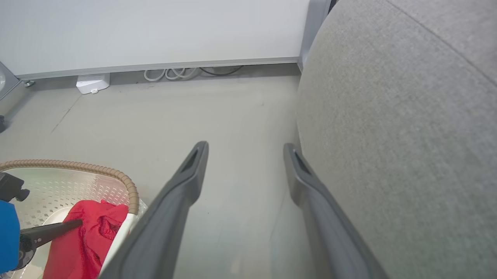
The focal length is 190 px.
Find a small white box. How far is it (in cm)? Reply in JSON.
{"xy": [92, 83], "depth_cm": 60.1}
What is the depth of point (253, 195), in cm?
39.5
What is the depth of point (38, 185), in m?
0.301
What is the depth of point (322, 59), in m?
0.239
